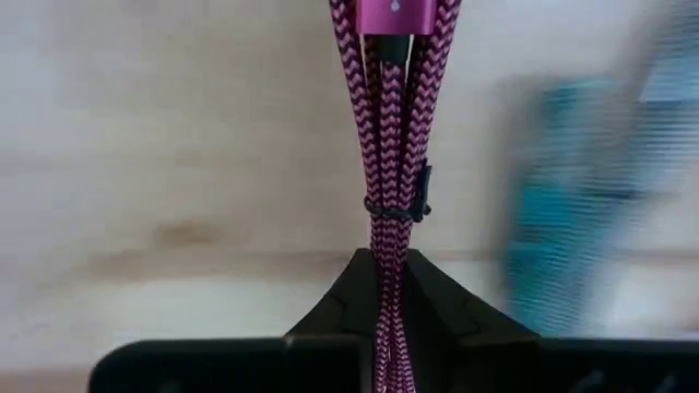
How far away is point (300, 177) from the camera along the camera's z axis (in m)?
0.126

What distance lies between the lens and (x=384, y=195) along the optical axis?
3.54 inches

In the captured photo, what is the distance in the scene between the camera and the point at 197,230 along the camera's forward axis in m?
0.125

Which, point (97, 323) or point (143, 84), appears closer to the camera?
point (143, 84)

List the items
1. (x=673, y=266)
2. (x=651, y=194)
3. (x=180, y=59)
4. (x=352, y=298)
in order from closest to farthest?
(x=352, y=298) → (x=180, y=59) → (x=651, y=194) → (x=673, y=266)

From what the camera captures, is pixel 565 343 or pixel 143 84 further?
pixel 143 84

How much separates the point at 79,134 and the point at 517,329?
0.413ft

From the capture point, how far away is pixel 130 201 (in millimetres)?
116

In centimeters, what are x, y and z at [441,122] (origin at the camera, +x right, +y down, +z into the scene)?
(3.3, -2.8, 12.9)

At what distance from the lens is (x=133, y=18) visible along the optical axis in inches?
3.80

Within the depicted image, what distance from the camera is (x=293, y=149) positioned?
0.121m

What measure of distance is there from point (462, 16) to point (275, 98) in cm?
6.7

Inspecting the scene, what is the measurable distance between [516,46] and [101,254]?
0.532 ft

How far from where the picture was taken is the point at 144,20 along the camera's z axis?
97 mm

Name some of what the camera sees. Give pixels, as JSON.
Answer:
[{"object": "magenta cable", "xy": [391, 164]}]

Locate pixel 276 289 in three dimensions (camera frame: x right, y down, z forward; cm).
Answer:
(-3.0, 3.6, 14.2)

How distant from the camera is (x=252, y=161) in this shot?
0.393 feet

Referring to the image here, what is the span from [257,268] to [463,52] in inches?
4.27
